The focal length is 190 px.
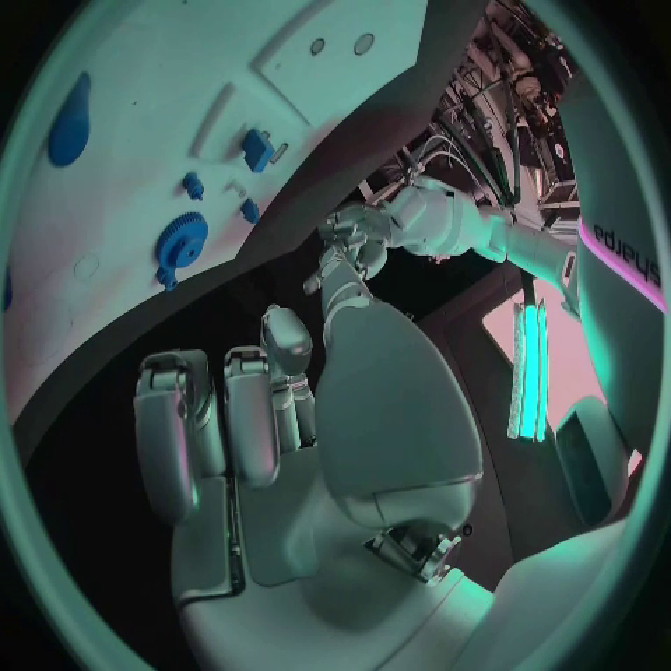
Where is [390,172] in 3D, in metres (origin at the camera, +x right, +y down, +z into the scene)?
(0.508, -1.090, 1.307)

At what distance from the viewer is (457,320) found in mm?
2308

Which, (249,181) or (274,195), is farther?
(274,195)

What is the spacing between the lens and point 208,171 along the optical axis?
118 millimetres

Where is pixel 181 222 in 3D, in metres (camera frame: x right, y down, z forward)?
(-0.138, -0.083, 0.130)

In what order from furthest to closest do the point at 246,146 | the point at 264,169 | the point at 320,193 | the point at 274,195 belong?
the point at 320,193
the point at 274,195
the point at 264,169
the point at 246,146

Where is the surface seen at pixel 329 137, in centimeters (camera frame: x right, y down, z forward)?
(-0.1, -21.8, 20.5)

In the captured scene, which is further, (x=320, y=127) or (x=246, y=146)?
(x=320, y=127)

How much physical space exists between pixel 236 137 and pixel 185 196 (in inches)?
2.39

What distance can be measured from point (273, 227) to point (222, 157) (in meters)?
0.264

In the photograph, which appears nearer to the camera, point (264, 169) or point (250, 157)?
point (250, 157)

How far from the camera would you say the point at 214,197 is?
15.2 centimetres

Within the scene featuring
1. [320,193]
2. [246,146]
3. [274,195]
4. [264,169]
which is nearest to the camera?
[246,146]

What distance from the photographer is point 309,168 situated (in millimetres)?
253

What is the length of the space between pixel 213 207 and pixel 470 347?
8.050ft

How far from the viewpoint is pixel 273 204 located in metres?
0.277

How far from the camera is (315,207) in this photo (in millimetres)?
460

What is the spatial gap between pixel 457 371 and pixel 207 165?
90.07 inches

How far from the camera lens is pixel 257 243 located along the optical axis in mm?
376

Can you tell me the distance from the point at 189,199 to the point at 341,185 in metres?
0.418

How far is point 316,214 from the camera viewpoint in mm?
527

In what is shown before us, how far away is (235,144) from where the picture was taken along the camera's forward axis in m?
0.110

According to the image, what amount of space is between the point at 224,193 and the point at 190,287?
0.567 ft
